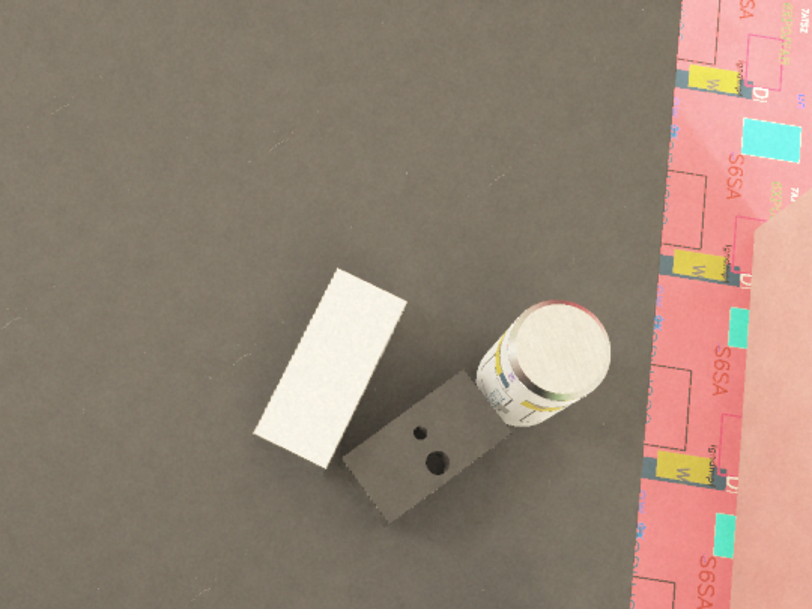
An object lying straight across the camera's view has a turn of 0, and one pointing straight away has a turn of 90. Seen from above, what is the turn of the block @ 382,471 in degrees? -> 37
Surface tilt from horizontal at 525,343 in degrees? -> 0
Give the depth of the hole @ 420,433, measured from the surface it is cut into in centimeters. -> 1.8
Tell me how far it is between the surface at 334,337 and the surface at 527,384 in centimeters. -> 13.7
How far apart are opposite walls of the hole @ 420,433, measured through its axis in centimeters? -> 1.0
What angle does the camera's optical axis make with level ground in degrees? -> 74
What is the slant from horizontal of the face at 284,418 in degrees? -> 0
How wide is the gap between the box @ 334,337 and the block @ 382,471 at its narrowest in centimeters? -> 0.6
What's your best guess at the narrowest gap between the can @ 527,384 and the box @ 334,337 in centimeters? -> 6.8
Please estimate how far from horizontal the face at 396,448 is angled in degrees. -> 0
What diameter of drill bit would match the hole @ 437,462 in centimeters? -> 1.7
